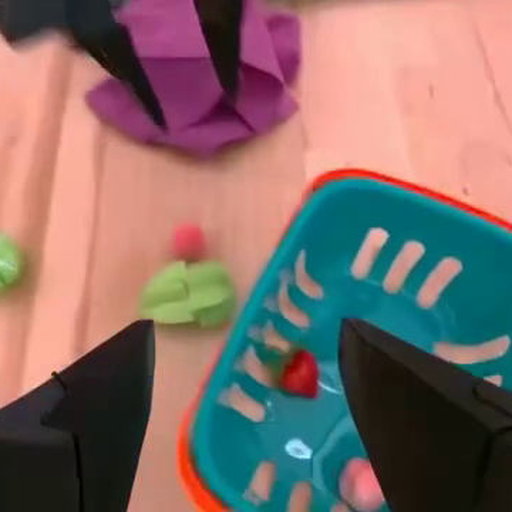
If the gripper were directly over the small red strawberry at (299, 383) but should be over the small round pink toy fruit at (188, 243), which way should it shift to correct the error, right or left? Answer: Left.
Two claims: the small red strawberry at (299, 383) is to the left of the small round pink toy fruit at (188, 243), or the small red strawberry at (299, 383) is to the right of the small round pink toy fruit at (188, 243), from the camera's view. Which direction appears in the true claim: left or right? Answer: Right.
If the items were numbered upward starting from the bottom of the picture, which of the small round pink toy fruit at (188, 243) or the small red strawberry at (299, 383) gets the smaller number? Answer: The small red strawberry.
